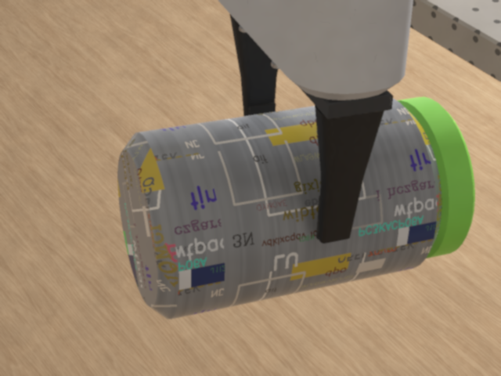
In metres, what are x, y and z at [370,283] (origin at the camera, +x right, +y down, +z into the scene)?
(0.215, 0.172, 1.785)

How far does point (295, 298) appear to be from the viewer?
1759 mm

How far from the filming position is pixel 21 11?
250.3cm

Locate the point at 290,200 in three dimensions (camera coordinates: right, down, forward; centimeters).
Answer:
(1.5, 0.4, 36.6)

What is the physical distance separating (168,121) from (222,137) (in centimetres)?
179.3

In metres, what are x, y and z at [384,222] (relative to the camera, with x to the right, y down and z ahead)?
(0.051, 0.013, 0.380)

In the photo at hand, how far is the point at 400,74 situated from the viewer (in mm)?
327

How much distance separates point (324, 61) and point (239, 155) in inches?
2.59

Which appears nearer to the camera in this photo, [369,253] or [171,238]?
[171,238]

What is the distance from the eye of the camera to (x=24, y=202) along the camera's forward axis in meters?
1.96

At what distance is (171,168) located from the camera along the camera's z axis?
0.36 metres

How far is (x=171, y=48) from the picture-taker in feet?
7.78

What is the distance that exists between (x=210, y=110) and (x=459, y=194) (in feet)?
5.93

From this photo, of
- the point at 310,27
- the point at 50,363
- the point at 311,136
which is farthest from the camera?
the point at 50,363

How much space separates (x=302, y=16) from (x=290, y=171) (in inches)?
2.91

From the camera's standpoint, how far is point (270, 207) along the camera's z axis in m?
0.36

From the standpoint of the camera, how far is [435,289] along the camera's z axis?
1.77 metres

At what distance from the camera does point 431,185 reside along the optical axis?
38.4 centimetres

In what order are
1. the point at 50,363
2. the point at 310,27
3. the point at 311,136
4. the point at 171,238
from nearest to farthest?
the point at 310,27, the point at 171,238, the point at 311,136, the point at 50,363

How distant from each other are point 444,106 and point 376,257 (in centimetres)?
185.5

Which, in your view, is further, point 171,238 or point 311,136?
point 311,136

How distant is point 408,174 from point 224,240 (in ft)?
0.25
